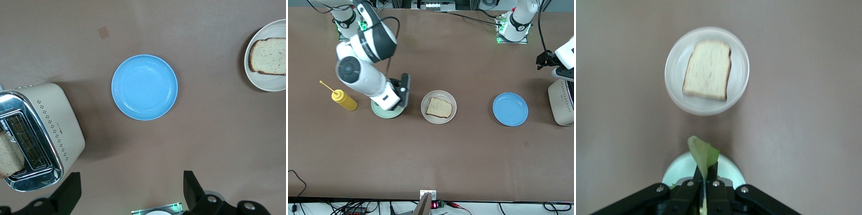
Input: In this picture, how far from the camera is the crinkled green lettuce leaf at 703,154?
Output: The depth is 15.3 centimetres.
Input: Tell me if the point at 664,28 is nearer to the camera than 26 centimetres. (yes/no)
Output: No.
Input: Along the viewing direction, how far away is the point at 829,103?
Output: I'd estimate 37.2 centimetres.
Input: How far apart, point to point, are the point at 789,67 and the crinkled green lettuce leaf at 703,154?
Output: I get 32.4 centimetres.
